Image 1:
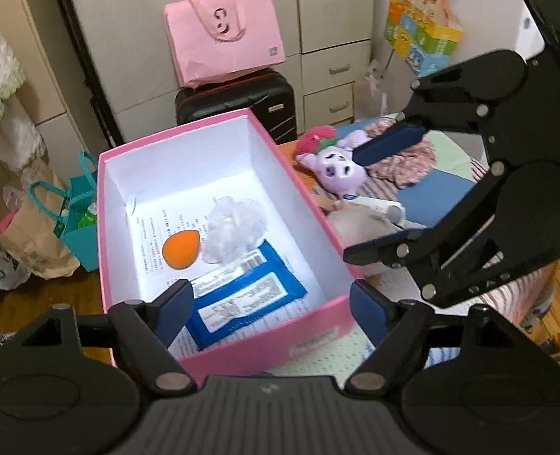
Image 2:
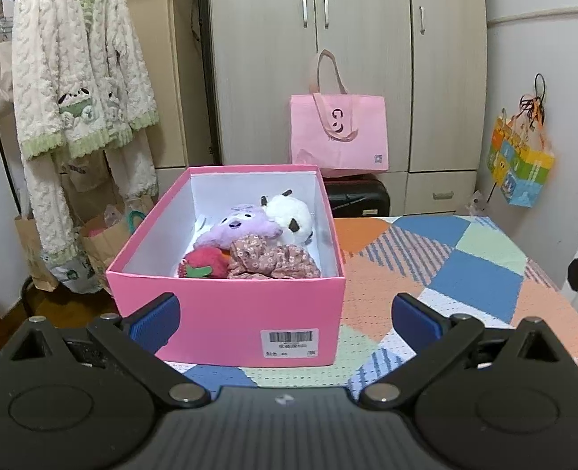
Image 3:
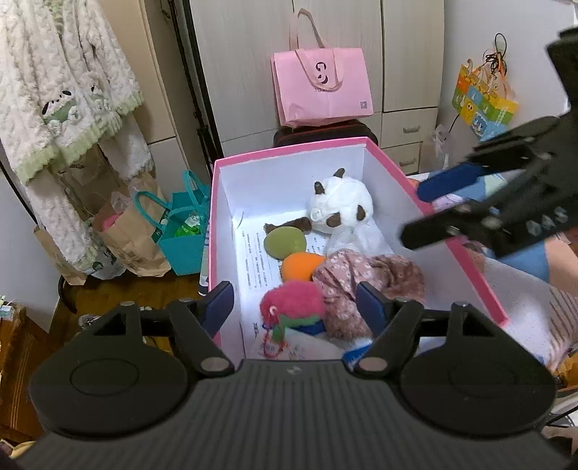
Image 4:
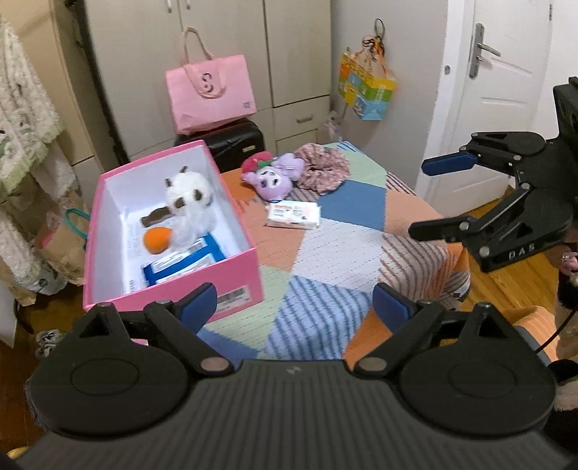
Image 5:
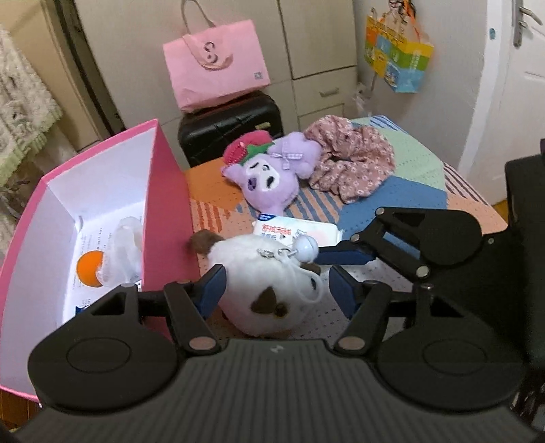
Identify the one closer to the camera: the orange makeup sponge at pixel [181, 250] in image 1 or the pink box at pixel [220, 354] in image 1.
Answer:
The pink box.
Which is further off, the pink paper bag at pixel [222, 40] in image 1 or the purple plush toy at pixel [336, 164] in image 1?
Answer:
The pink paper bag.
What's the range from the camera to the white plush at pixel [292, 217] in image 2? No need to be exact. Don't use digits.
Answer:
Forty-five centimetres.
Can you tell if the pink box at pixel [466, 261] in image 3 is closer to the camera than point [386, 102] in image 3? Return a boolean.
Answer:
True
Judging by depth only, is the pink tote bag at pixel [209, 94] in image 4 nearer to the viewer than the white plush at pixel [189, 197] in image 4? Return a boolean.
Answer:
False
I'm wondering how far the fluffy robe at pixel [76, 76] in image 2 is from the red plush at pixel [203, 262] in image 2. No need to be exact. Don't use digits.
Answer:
Seventy-six centimetres.
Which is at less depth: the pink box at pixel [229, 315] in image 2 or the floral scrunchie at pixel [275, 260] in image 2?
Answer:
The pink box.
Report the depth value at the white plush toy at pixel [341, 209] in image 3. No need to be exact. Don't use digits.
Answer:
Thirty-one centimetres.
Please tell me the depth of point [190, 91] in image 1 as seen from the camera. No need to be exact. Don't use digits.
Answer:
Ninety-two centimetres.
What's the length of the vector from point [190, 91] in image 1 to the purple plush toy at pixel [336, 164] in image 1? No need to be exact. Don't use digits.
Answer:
Sixty-nine centimetres.
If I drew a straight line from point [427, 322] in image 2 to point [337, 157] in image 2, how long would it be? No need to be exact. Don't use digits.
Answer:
Ninety-four centimetres.
